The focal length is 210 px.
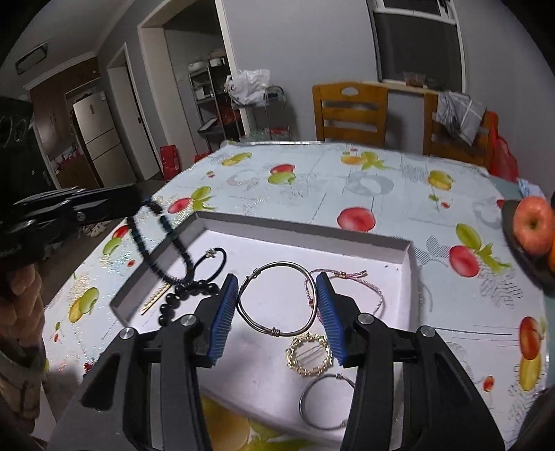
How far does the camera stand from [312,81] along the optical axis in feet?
3.386

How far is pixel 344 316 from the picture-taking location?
0.082 m

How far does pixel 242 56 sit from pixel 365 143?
1.004 m

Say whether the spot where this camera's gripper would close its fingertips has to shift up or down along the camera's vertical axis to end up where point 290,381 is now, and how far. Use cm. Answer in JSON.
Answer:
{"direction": "down", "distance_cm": 9.1}

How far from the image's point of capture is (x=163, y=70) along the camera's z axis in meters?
1.624

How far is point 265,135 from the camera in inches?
44.62

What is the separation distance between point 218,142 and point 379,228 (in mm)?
2641

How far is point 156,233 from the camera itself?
0.349 metres

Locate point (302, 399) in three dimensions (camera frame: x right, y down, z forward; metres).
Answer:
(0.022, 0.138, 0.129)

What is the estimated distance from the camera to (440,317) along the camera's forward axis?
0.499 ft

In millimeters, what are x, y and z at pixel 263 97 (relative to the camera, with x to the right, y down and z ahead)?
(-64, -719, 1020)

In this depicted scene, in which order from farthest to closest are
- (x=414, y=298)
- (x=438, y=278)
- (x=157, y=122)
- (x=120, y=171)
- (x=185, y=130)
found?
(x=120, y=171)
(x=185, y=130)
(x=157, y=122)
(x=438, y=278)
(x=414, y=298)

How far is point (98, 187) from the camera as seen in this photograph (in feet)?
7.912

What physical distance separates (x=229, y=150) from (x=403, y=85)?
3.259ft

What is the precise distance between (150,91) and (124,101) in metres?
1.142

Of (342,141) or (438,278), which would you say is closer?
(438,278)

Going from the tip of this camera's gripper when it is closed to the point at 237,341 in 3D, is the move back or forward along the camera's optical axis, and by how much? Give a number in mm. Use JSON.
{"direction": "forward", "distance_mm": 51}

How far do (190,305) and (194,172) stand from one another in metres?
0.415

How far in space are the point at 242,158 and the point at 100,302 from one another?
0.471m

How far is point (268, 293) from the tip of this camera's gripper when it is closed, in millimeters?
96

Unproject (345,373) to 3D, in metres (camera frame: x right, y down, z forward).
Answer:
(0.058, 0.120, 0.140)

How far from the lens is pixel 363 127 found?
1.006m

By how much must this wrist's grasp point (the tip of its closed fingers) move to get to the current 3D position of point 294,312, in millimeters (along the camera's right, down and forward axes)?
(18, 46, 67)

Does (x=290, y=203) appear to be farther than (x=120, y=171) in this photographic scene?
No

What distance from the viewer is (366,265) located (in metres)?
0.219

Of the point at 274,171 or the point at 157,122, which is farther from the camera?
the point at 157,122

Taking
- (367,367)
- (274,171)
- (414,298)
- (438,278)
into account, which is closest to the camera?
(367,367)
